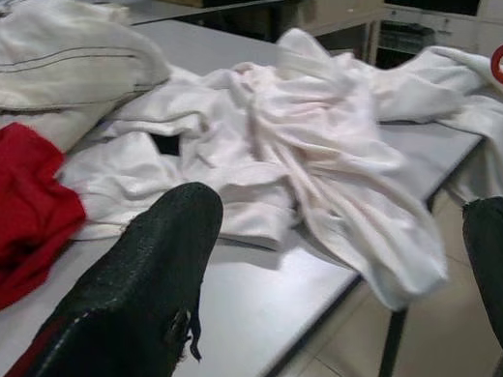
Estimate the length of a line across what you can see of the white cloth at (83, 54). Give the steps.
Physical span ≈ 10.2 cm
Endpoints: (83, 3), (83, 135)
Span in the image = 135 - 3 = 132 px
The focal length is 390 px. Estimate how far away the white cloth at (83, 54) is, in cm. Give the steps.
Distance from the camera = focal length * physical span / span in the image = 390 * 10.2 / 132 = 30.1 cm
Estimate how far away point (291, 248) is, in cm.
25.2
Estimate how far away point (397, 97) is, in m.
0.407
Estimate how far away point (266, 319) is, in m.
0.209
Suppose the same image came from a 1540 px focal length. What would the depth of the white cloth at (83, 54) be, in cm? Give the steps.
Distance from the camera = focal length * physical span / span in the image = 1540 * 10.2 / 132 = 119.0 cm
